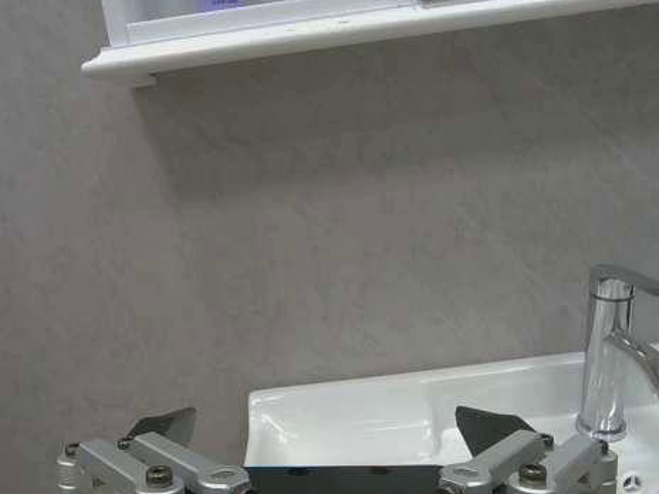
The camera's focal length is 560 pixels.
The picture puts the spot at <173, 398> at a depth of 67.1 cm.
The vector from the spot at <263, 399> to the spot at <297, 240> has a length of 19.4 cm.
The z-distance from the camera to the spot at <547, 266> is 65.5 cm.
